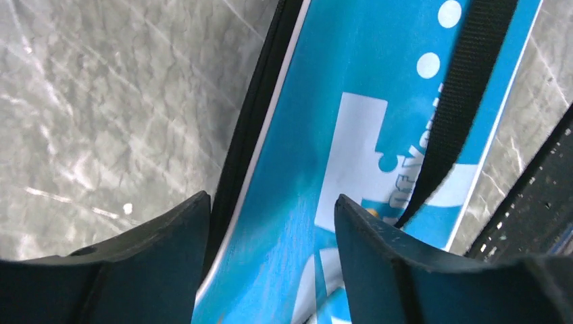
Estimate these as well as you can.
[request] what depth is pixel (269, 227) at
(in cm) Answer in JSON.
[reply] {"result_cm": 17.4}
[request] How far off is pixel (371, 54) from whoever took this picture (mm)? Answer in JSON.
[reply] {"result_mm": 149}
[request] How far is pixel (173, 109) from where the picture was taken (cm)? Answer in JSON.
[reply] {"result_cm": 17.7}
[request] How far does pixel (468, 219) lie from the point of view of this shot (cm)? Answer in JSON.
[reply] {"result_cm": 22.7}
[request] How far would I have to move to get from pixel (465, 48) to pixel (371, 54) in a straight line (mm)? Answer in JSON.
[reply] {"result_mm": 47}
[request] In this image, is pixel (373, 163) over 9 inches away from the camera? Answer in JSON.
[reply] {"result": false}
